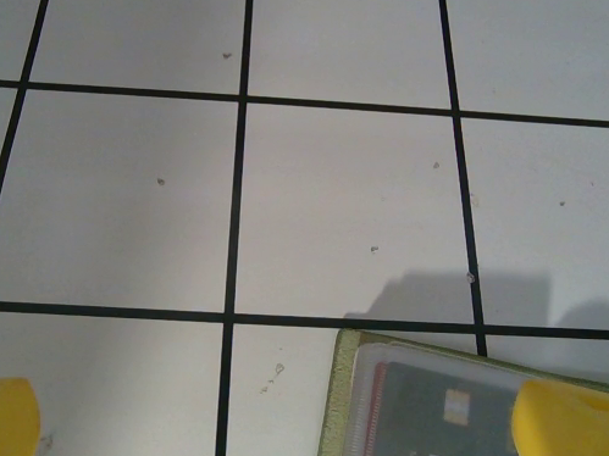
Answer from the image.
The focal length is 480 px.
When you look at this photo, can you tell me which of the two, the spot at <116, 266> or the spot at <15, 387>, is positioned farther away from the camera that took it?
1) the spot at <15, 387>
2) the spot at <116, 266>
2
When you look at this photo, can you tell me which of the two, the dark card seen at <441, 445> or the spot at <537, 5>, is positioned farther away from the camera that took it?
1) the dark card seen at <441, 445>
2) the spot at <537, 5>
2
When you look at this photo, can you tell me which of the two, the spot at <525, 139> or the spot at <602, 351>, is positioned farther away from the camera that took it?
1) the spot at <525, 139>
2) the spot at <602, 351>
1
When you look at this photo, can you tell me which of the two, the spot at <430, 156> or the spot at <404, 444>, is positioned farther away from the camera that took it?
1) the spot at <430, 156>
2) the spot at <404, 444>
1
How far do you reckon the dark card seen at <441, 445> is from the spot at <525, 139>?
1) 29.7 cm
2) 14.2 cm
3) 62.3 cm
2
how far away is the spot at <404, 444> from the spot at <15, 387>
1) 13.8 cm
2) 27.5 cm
1
